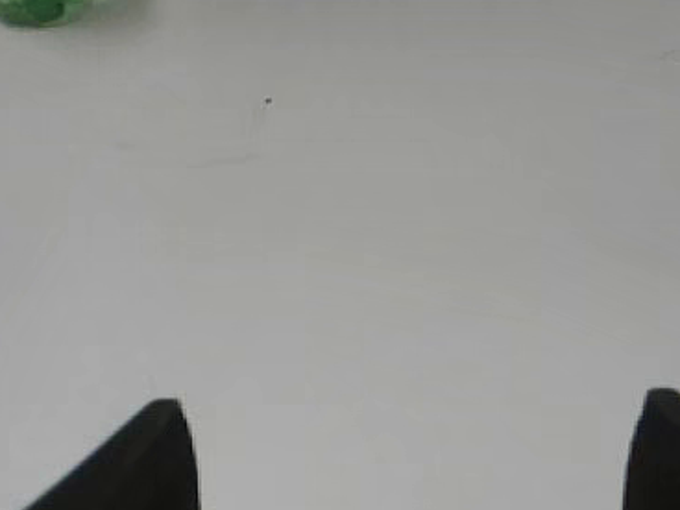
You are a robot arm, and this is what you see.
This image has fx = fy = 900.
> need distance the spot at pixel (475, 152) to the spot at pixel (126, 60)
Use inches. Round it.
8 inches
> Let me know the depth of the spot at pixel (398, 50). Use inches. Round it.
20 inches
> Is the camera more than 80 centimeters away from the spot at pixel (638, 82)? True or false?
False
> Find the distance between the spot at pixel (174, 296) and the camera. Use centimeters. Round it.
41 centimeters
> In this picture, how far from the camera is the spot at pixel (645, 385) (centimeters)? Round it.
37 centimeters
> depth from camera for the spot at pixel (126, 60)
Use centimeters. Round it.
51 centimeters
